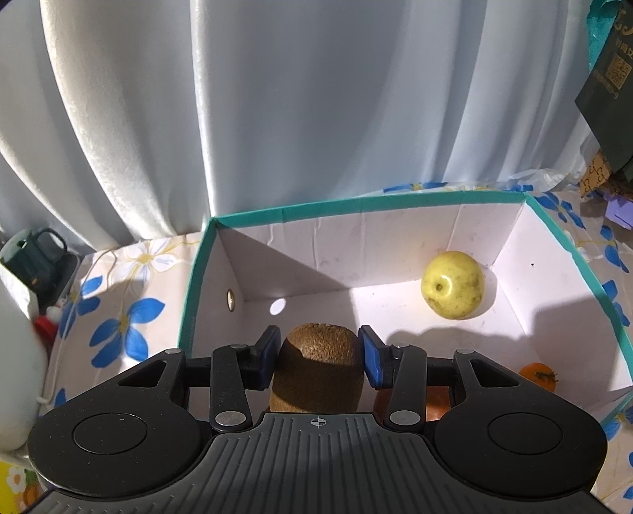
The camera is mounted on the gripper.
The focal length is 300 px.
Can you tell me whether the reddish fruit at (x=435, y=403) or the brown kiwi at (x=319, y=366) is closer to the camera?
The brown kiwi.
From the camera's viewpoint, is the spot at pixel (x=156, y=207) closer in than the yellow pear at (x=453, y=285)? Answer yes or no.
No.
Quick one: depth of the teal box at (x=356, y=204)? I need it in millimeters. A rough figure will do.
Approximately 221 millimetres.
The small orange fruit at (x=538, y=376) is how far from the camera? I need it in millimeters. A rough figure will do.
Approximately 177 millimetres.
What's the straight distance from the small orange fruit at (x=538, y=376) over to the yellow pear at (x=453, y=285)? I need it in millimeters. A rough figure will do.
Approximately 112 millimetres.
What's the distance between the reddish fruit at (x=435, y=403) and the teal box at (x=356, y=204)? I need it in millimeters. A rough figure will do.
Approximately 152 millimetres.
